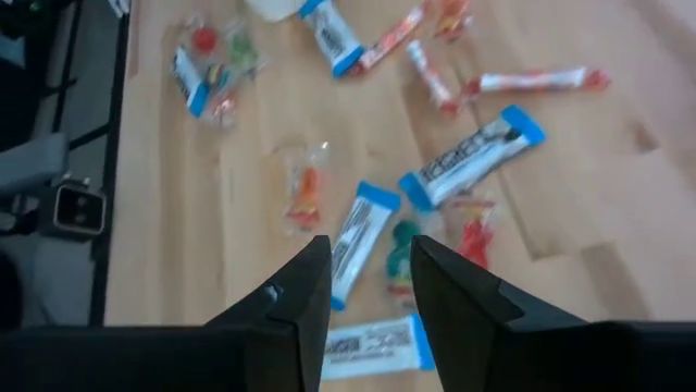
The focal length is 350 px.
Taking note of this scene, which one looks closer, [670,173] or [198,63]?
[670,173]

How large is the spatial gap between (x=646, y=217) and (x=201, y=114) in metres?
0.367

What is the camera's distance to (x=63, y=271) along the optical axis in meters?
0.587

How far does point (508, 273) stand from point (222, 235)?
22.4 centimetres

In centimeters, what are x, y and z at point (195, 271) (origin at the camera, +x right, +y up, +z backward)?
(-13.0, -6.7, -30.4)

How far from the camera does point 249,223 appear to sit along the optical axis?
297mm

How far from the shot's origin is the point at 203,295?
292 mm

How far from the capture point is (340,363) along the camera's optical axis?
224 mm

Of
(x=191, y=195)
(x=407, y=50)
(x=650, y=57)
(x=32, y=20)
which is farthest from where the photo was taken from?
(x=32, y=20)

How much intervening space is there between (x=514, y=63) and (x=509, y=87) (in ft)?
0.078

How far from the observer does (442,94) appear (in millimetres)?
256

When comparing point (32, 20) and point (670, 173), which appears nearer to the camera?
point (670, 173)

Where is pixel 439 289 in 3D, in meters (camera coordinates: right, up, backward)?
(0.022, -0.022, -0.084)

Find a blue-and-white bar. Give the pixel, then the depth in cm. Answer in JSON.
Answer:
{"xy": [353, 242], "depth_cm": 24.4}

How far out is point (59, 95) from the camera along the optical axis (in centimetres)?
222.6

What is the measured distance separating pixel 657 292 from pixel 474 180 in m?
0.111

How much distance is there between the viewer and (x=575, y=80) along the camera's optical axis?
0.740ft

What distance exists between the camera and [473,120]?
0.825 ft
